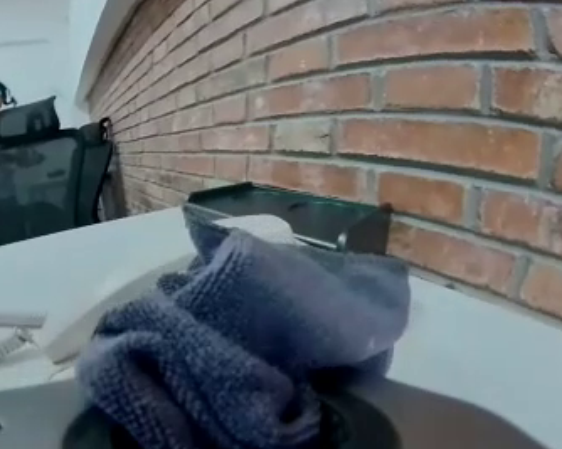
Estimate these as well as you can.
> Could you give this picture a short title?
Crumpled Cloth Over a White Table
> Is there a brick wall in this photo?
Yes, a brick wall runs along the back of the white surface.
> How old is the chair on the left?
The photo can't tell me that.
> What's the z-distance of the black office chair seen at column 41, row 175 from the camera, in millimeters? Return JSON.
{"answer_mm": 710}
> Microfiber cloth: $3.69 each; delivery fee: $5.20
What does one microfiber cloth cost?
$3.69 each
